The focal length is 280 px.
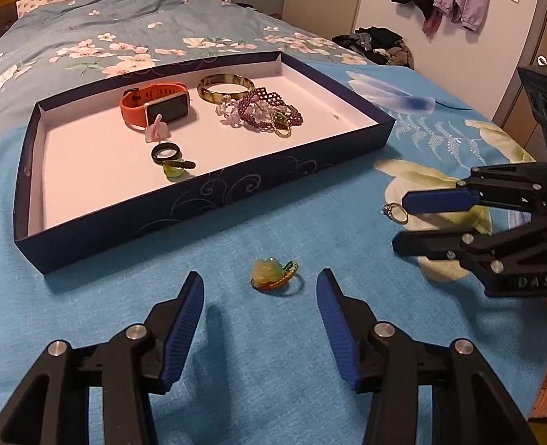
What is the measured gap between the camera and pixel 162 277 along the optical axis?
13.8 centimetres

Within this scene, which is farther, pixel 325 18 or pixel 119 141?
pixel 325 18

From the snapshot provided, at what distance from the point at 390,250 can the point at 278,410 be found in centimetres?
11.9

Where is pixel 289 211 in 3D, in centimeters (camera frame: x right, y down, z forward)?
(1.0, -0.7, 18.2)

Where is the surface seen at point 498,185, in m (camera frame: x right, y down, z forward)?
(0.158, -0.022, 0.149)

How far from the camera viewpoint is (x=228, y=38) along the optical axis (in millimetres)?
744

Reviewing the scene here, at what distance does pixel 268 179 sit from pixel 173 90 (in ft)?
0.505

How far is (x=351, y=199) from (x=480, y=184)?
101 mm

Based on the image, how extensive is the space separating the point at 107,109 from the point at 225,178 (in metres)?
0.180

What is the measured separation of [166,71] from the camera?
252 millimetres

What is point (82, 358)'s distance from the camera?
0.065 metres

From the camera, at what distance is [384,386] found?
0.189 feet

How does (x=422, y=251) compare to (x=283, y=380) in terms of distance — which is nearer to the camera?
(x=283, y=380)

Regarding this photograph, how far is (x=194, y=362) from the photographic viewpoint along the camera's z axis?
0.373 feet

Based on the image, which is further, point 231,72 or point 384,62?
point 384,62

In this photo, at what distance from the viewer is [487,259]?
0.114 m

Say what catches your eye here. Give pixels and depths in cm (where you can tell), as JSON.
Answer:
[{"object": "orange watch", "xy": [154, 104], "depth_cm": 19.9}, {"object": "silver ring", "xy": [394, 212]}, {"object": "bangle", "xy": [227, 88]}, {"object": "yellow-green ring", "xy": [272, 275]}, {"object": "dark blue tray", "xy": [211, 190], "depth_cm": 15.8}]

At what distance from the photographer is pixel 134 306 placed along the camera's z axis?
0.409 ft
